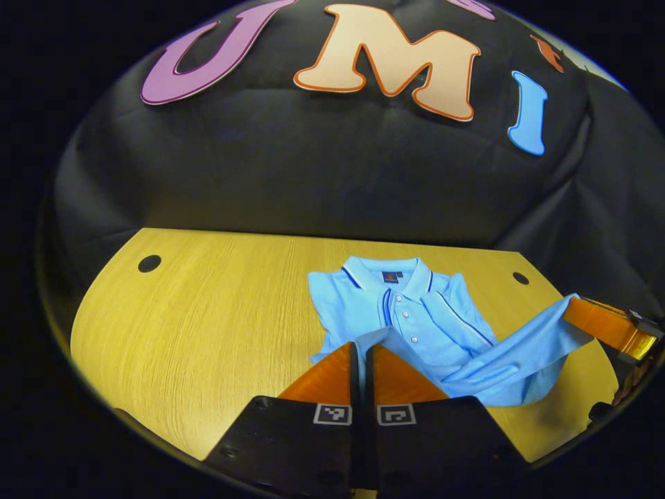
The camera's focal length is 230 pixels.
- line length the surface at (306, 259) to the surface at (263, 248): 0.086 meters
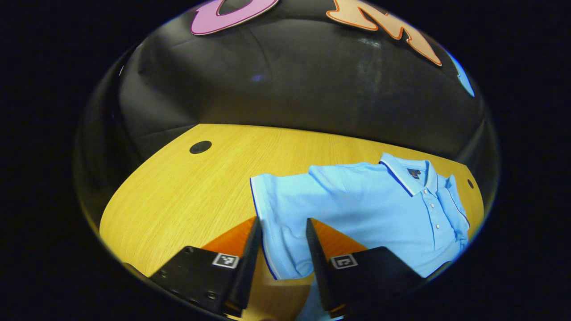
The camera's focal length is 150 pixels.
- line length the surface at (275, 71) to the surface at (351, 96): 0.163 meters
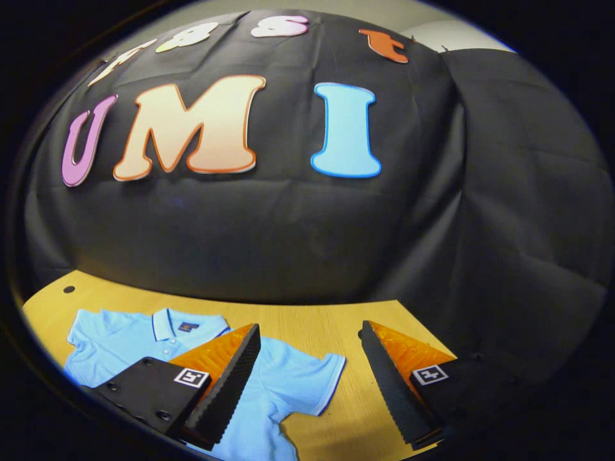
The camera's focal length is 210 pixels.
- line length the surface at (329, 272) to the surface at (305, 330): 0.171 meters
